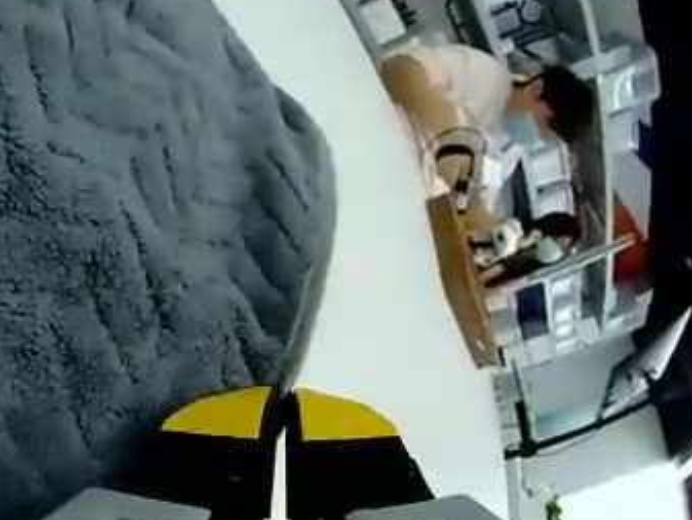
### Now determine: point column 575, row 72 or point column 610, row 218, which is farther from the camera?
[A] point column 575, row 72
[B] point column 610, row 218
B

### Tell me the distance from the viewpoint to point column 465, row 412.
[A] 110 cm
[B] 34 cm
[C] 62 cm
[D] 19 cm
C

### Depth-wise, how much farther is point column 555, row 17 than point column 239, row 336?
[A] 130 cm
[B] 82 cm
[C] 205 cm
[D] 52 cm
C

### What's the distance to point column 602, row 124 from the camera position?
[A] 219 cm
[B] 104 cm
A

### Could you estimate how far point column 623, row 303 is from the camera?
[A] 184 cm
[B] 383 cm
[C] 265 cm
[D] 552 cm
B

